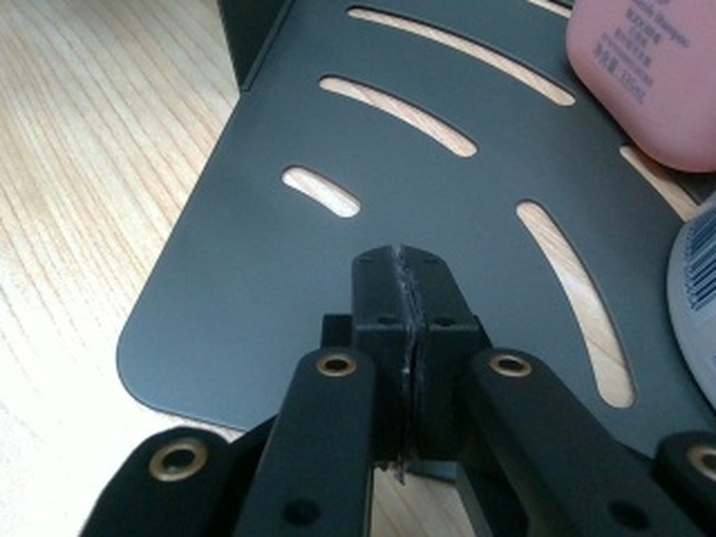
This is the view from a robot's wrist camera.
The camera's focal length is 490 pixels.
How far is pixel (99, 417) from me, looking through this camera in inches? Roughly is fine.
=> 4 inches
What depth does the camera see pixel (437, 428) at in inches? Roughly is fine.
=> 3 inches
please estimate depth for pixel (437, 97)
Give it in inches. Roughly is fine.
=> 6 inches
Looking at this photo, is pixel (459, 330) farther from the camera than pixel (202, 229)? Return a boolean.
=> false
